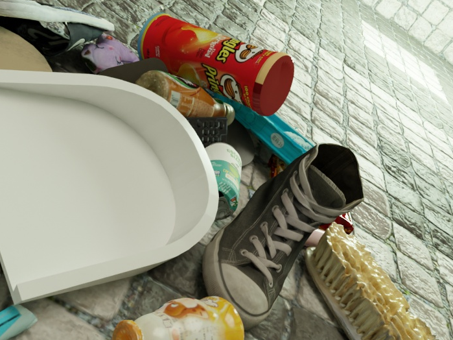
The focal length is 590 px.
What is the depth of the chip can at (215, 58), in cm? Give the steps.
Opposite edges: (138, 38), (290, 90)
Real size parallel to the image plane ≈ 22.3 cm
Size in pixels = sqrt((290 - 138)^2 + (90 - 38)^2) = 161 px
Distance from the camera = focal length * real size / size in pixels = 590 * 22.3 / 161 = 81.7 cm
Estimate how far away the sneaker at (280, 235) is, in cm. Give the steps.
Opposite edges: (346, 147), (222, 298)
Real size parallel to the image plane ≈ 20.2 cm
Size in pixels = sqrt((346 - 222)^2 + (298 - 147)^2) = 195 px
Distance from the camera = focal length * real size / size in pixels = 590 * 20.2 / 195 = 61.1 cm
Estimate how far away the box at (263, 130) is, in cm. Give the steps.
Opposite edges: (208, 91), (296, 158)
Real size parallel to the image plane ≈ 16.9 cm
Size in pixels = sqrt((296 - 208)^2 + (158 - 91)^2) = 111 px
Distance from the camera = focal length * real size / size in pixels = 590 * 16.9 / 111 = 89.8 cm
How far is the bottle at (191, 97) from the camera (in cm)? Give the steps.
Opposite edges: (145, 72), (229, 124)
Real size parallel to the image plane ≈ 12.8 cm
Size in pixels = sqrt((229 - 145)^2 + (124 - 72)^2) = 99 px
Distance from the camera = focal length * real size / size in pixels = 590 * 12.8 / 99 = 76.3 cm
